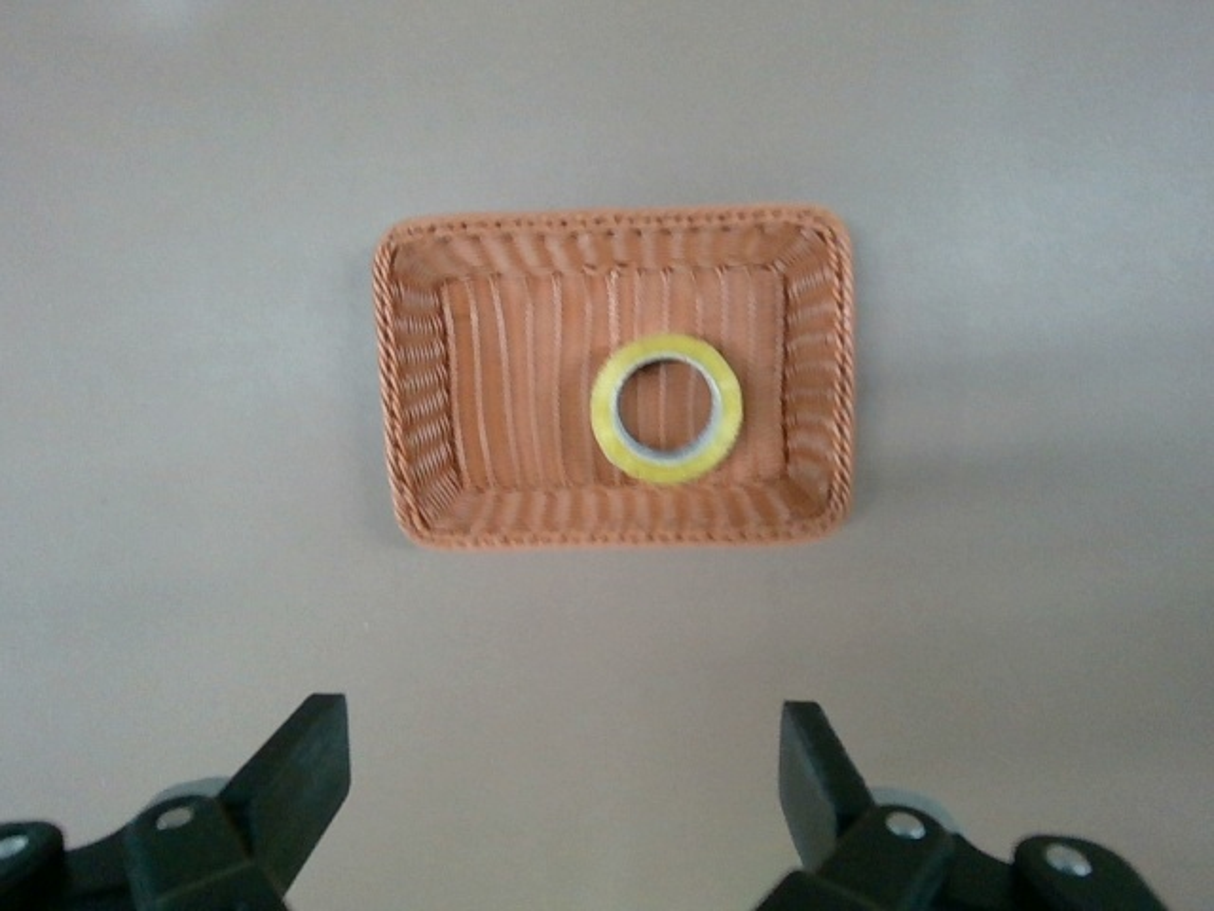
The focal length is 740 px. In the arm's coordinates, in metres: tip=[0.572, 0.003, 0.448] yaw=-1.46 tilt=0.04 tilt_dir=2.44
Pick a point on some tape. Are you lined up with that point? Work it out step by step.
Tape: pixel (659, 465)
Where the gripper would land: (618, 474)
Gap right in the image ~ 0.032 m
Gap up in the image ~ 0.010 m
Image right, in the arm's axes = (cos(yaw), sin(yaw)) = (cos(-1.46), sin(-1.46)) = (0.111, -0.994)
Image up, in the arm's axes = (-sin(yaw), cos(yaw)) = (0.994, 0.111)
Move = gap right * image right + gap up * image up = 0.032 * (0.111, -0.994) + 0.010 * (0.994, 0.111) = (0.013, -0.031) m
New position = tip + move = (0.572, 0.003) + (0.013, -0.031) = (0.585, -0.028) m
Distance to move = sqrt(0.013**2 + (-0.031)**2) = 0.034 m
Lined up (within 0.02 m)? 0.034 >= 0.02, so no
